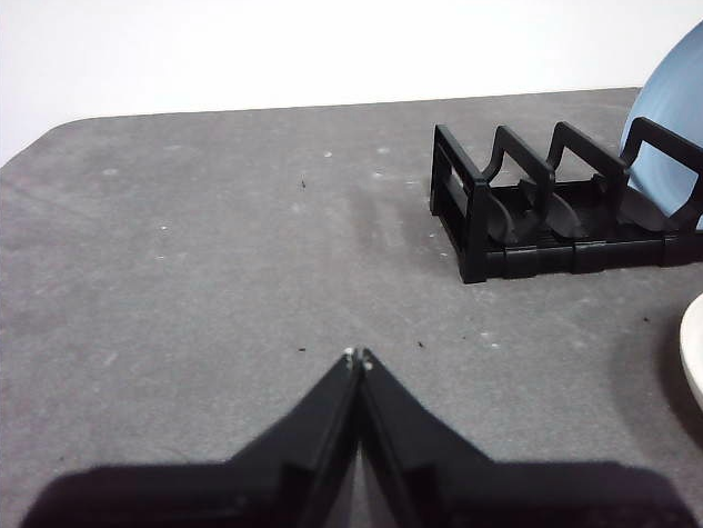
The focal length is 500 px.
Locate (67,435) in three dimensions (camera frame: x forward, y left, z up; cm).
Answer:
(26.2, 14.6, -8.8)

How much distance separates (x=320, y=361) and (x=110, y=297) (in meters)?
0.167

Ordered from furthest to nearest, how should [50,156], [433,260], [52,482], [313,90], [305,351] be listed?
[313,90] → [50,156] → [433,260] → [305,351] → [52,482]

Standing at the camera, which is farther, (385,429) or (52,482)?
(52,482)

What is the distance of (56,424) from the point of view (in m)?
0.268

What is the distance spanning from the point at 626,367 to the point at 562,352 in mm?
35

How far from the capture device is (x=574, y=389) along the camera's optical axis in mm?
276

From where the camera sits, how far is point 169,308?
13.66 inches

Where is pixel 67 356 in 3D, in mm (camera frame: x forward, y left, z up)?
(311, 173, -56)

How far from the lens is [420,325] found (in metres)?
0.325

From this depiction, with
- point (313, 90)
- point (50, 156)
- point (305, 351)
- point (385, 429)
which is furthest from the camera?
point (313, 90)

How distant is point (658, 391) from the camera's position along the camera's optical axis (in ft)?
0.893

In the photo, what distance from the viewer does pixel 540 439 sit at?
0.250 meters

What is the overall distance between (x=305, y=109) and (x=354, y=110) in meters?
0.071

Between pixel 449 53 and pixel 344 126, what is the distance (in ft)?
0.679

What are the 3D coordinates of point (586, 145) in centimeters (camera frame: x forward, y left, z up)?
(37.8, -17.7, 8.9)

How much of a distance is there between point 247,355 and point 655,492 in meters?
0.273

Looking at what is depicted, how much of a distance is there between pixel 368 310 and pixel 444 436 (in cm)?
25.4

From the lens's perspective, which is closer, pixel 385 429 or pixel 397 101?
pixel 385 429

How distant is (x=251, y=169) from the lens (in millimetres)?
548

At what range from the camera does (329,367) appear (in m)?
0.297

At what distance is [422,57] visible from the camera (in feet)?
2.394

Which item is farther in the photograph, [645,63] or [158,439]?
[645,63]
